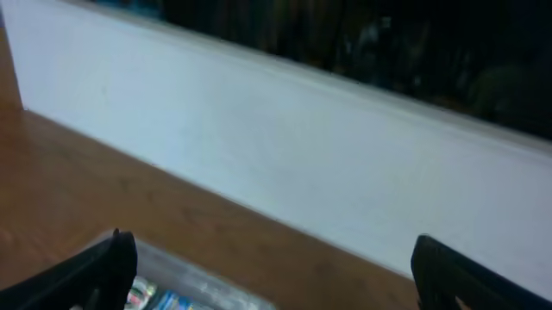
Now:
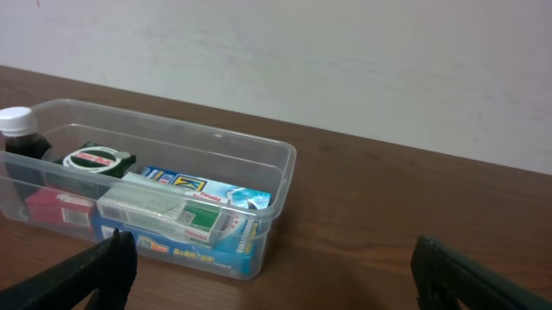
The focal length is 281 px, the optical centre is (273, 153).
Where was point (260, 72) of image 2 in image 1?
[275, 187]
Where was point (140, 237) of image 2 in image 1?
out of view
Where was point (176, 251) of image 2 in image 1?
out of view
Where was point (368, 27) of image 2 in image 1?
[370, 177]
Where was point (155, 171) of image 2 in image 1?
[171, 301]
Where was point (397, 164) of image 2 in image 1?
[379, 297]
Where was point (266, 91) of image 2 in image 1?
[278, 202]
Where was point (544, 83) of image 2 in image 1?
[521, 254]
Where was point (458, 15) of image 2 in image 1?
[448, 186]
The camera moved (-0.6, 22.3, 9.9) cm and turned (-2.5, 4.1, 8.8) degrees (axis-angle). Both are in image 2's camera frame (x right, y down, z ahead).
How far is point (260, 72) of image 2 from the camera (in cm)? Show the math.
Same point in image 1: (275, 187)
Lens distortion: small
With the camera's turn undone = (275, 187) rotated by (2.5, -4.1, -8.8) degrees = (259, 176)
Shift in y = 176 - 72 = 104 px
Pixels from centre = 176 - 153 = 23 px
Depth = (focal length × move down - pixels from centre × move ahead) / shift = (281 × 22.3 - 23 × 9.9) / 104 = (6266.3 - 227.7) / 104 = 6038.6 / 104 = 58.1 cm
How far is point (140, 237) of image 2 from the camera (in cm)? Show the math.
Same point in image 1: out of view, so can't triangulate
Depth by eye ≈ 27.3 cm
